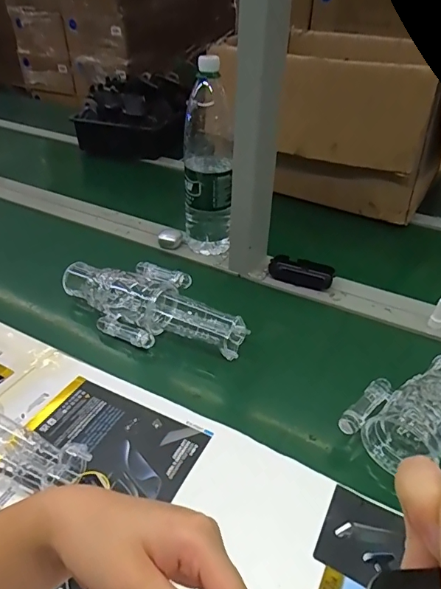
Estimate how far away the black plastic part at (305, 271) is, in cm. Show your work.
Opposite edges: (268, 265), (333, 280)
Actual size ≈ 11.6 cm
Size in the image = √((333 - 268)² + (280 - 265)²) = 67 px
Focal length ≈ 430 px
Distance from the camera = focal length · actual size / size in the image = 430 · 11.6 / 67 = 74.4 cm
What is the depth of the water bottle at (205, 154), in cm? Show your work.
Opposite edges: (208, 54), (207, 256)
Actual size ≈ 34.1 cm
Size in the image = √((208 - 207)² + (256 - 54)²) = 202 px
Distance from the camera = focal length · actual size / size in the image = 430 · 34.1 / 202 = 72.6 cm
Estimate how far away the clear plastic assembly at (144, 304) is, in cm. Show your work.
Opposite edges: (62, 284), (244, 341)
Actual size ≈ 28.3 cm
Size in the image = √((244 - 62)² + (341 - 284)²) = 191 px
Distance from the camera = focal length · actual size / size in the image = 430 · 28.3 / 191 = 63.7 cm
